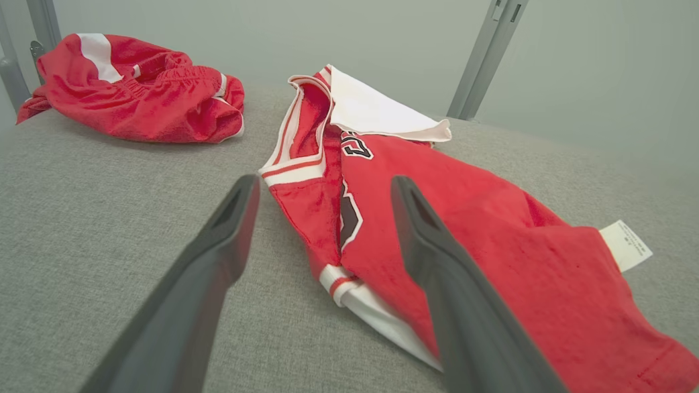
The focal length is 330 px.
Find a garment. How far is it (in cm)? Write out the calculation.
Position in the image: (129, 86)
Edge pixels: (41, 75), (243, 105)
Apparent span = √((243 − 41)² + (105 − 75)²) = 204 px
Physical span ≈ 20.3 cm
Depth = focal length × physical span / apparent span = 330 × 20.3 / 204 = 32.8 cm
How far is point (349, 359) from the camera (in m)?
0.176
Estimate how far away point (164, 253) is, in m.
0.211
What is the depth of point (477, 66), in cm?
72.5
